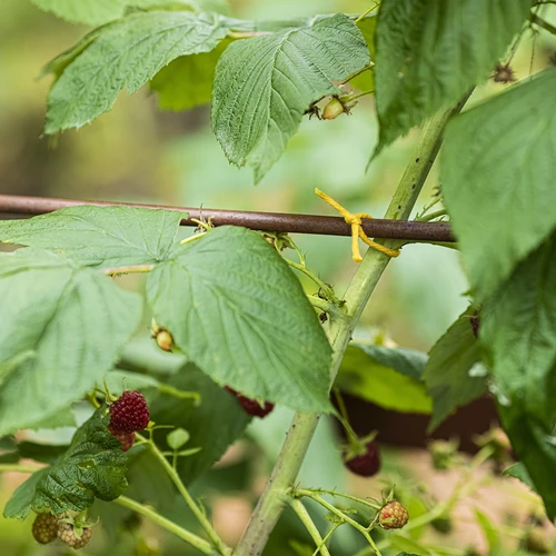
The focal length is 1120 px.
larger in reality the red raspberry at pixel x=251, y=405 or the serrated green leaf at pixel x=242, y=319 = the serrated green leaf
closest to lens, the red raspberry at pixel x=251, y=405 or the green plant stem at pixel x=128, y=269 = the green plant stem
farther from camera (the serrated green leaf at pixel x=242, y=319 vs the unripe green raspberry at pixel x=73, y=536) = the unripe green raspberry
